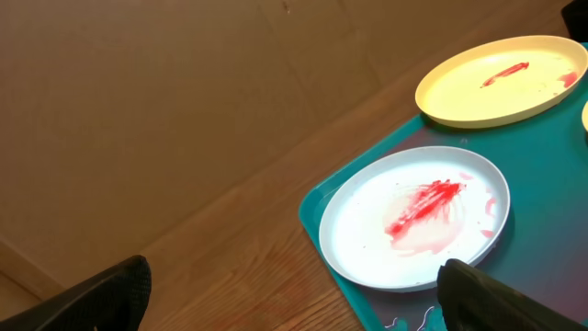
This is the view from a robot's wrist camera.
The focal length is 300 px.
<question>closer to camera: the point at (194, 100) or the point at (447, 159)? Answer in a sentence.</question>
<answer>Between the point at (447, 159) and the point at (194, 100), the nearer to the camera turns out to be the point at (447, 159).</answer>
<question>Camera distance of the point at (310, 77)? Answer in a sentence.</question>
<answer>The range from the camera to the point at (310, 77) is 0.601 m.</answer>
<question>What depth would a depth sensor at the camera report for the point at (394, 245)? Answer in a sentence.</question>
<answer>Seen from the camera, the point at (394, 245) lies at a depth of 0.290 m.</answer>
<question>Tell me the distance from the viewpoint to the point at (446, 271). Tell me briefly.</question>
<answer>The point at (446, 271) sits 0.093 m from the camera.</answer>
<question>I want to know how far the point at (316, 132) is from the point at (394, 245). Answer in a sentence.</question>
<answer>The Euclidean distance from the point at (316, 132) to the point at (394, 245) measures 0.374 m.</answer>
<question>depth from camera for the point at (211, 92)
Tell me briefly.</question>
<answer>The depth at the point at (211, 92) is 0.570 m.</answer>
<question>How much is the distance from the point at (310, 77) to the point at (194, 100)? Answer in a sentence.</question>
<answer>The vector from the point at (310, 77) to the point at (194, 100) has a length of 0.233 m.</answer>
